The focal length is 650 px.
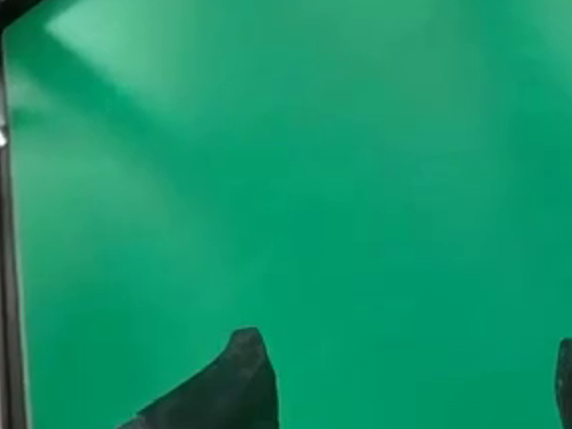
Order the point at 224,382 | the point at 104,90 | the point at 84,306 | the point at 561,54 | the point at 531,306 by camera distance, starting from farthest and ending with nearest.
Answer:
the point at 104,90 > the point at 84,306 > the point at 561,54 > the point at 531,306 > the point at 224,382

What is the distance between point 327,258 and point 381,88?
9.2 cm

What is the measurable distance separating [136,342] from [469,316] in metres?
0.188

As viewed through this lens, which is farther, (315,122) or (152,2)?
(152,2)

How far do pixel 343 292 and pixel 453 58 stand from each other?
126mm

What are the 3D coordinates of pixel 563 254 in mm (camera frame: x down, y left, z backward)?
(16, -113, -251)

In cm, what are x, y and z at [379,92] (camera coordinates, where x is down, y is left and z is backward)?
(-6.2, -4.9, -33.0)

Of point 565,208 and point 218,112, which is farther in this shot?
point 218,112

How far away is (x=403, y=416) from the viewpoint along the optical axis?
264 mm

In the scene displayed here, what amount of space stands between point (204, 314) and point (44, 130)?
211 millimetres

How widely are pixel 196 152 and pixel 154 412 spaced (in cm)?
31.6

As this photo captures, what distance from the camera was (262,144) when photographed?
0.361 meters

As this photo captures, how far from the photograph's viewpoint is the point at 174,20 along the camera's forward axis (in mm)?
439

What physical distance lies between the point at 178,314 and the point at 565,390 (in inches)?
10.84

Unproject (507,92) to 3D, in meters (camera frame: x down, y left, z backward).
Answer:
(-0.056, -0.102, -0.290)

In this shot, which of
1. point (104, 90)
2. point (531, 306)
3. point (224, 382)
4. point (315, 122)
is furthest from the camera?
point (104, 90)

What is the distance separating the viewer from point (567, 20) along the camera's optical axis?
0.939 feet

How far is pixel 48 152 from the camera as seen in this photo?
0.461m

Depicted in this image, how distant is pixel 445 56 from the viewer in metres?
0.315

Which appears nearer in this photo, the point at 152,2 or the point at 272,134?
the point at 272,134

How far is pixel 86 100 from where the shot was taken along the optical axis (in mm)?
459

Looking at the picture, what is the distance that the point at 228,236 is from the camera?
0.351 meters

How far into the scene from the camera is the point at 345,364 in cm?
28.7
